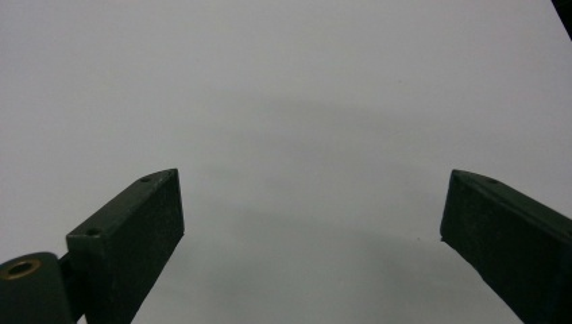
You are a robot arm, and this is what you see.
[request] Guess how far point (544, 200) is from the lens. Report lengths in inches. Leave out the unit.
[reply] 4.9
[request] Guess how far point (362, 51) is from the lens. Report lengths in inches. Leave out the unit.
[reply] 7.1
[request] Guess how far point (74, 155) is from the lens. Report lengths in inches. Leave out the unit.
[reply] 5.5
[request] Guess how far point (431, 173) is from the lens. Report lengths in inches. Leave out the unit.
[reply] 5.2
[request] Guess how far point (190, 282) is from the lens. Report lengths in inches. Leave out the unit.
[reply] 4.3
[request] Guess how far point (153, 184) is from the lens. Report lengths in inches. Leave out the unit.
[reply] 3.1
